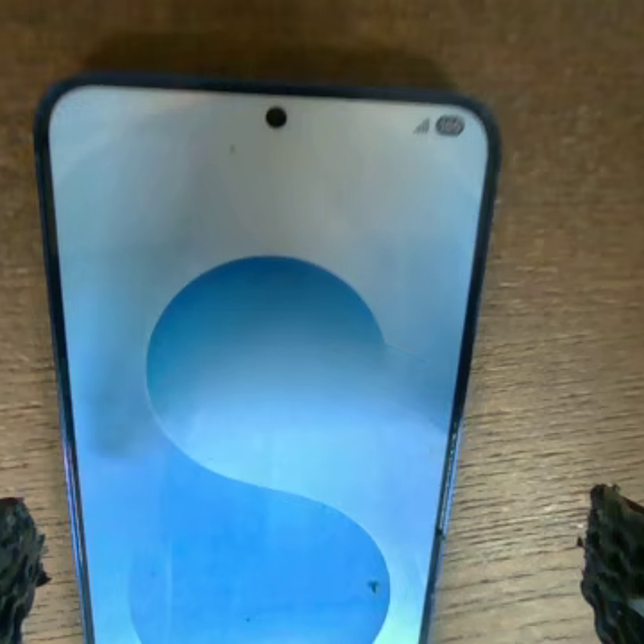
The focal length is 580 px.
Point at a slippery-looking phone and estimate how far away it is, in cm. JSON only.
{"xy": [269, 211], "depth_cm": 10.3}
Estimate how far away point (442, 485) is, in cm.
12.7
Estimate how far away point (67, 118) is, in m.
0.096
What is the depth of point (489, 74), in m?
0.107
